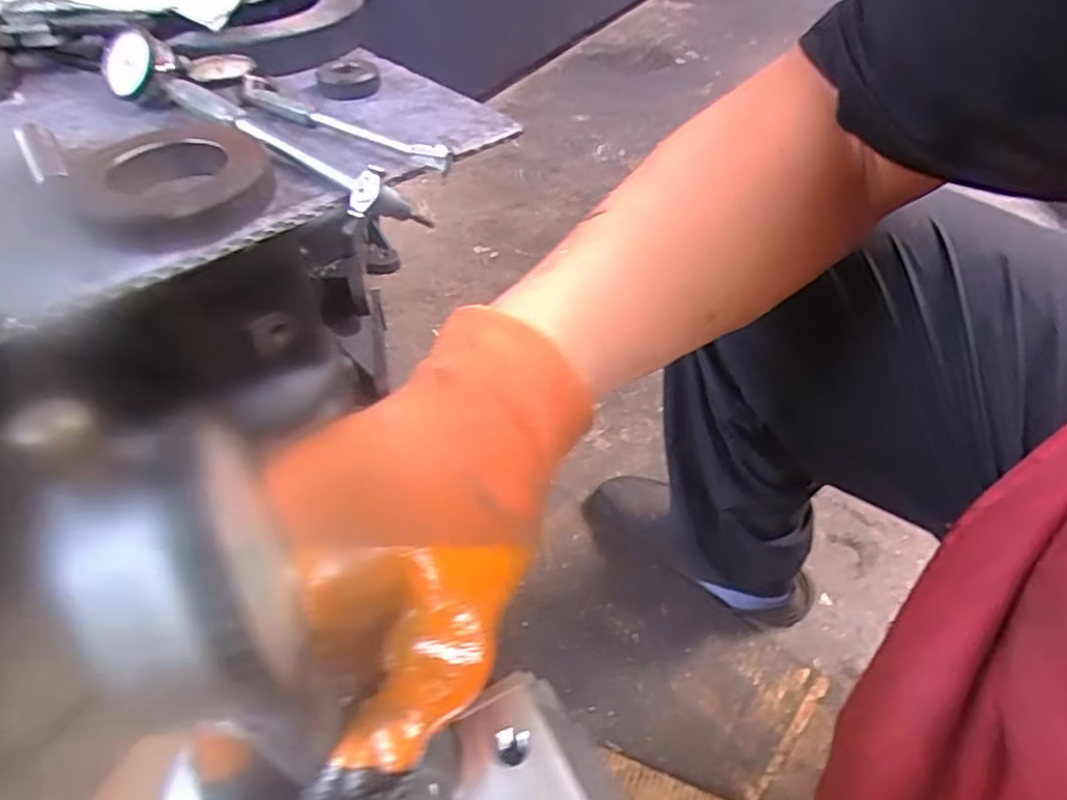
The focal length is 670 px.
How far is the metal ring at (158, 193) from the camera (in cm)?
43.1
